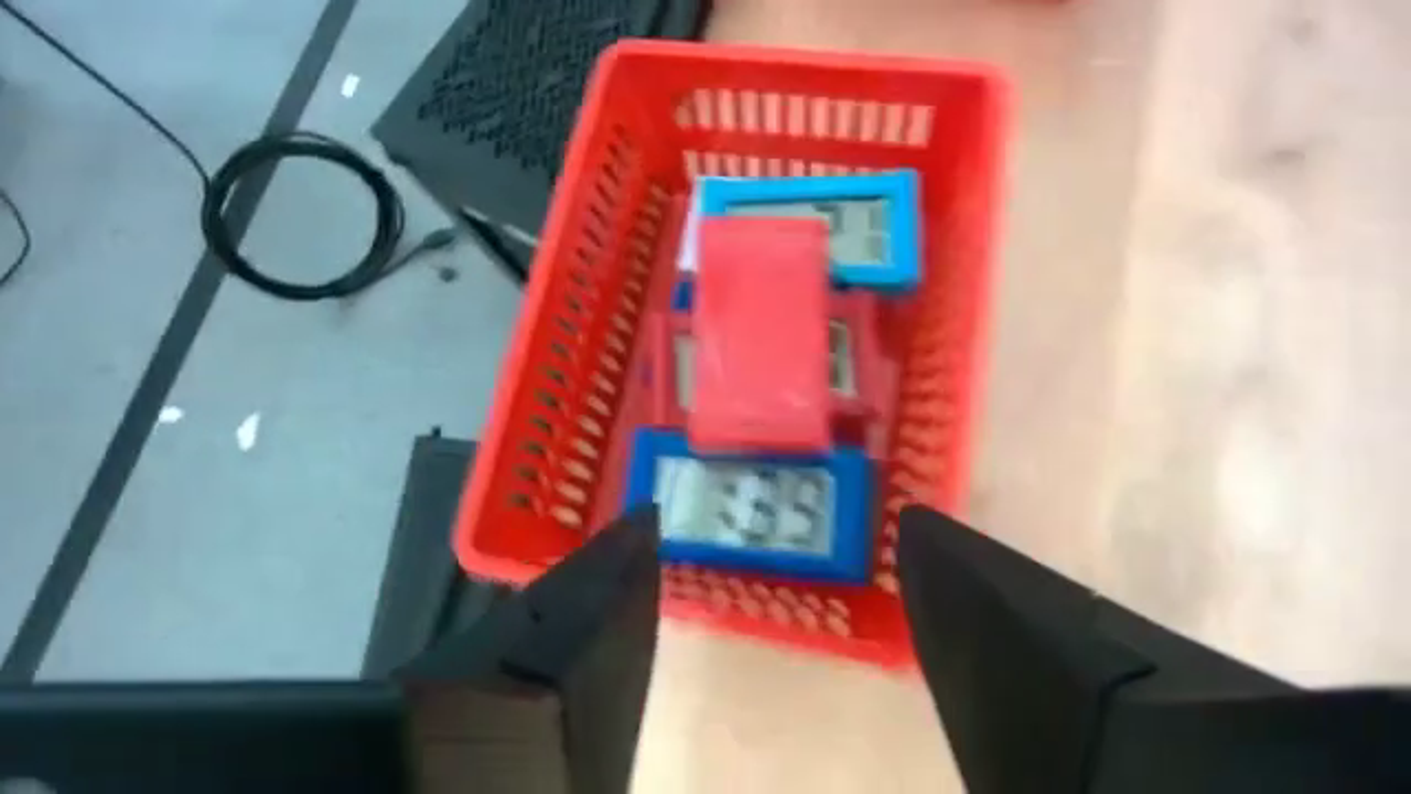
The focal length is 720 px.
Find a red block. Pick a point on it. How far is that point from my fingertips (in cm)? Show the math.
Where the fingertips would meet: pixel (777, 530), depth ≈ 11.0 cm
Red block: pixel (761, 404), depth ≈ 16.5 cm
Ahead = object depth - fingertip depth = 16.5 - 11.0 = 5.5 cm
Right of the fingertips ≈ 0.2 cm
Down from the fingertips ≈ -1.9 cm
Distance = sqrt(ahead^2 + right^2 + down^2) = sqrt(5.5^2 + 0.2^2 + (-1.9)^2) = 5.8 cm
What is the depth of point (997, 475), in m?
0.199
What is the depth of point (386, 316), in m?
1.264
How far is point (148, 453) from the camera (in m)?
1.276
